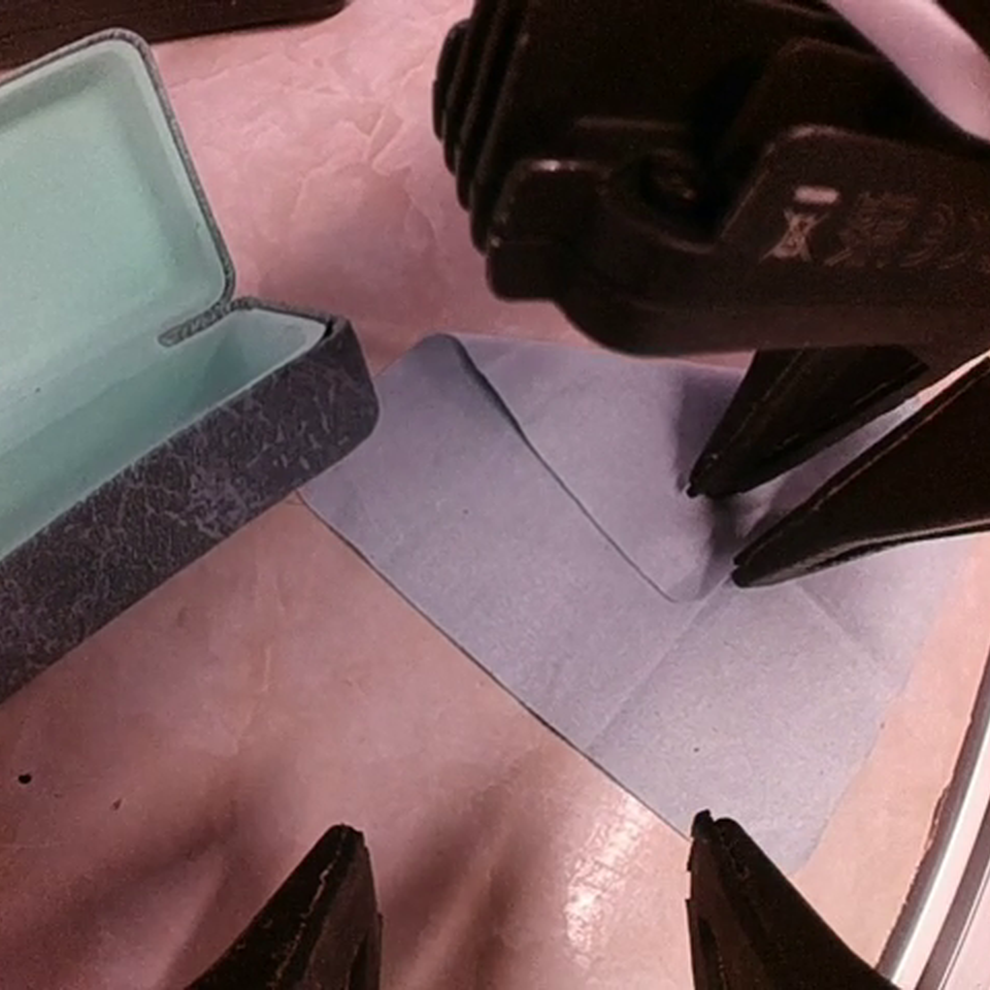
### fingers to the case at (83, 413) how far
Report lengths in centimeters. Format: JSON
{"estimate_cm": 11.7}

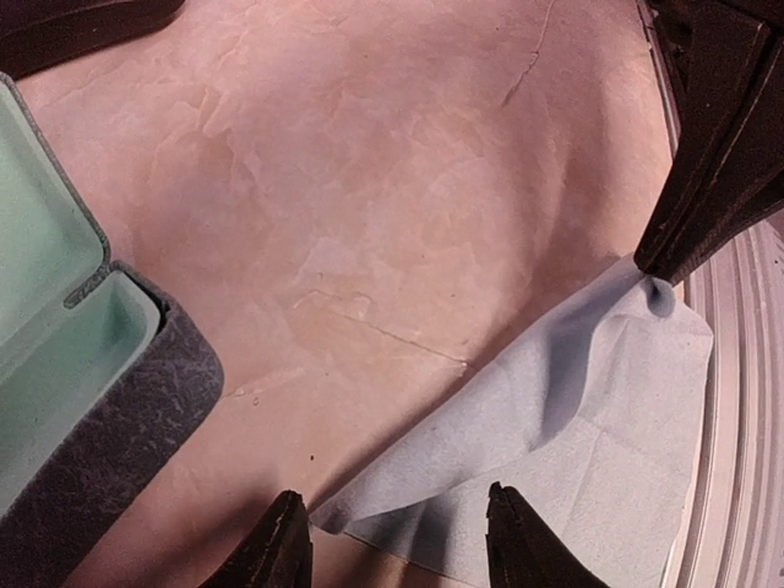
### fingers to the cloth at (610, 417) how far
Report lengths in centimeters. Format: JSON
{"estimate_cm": 8.5}

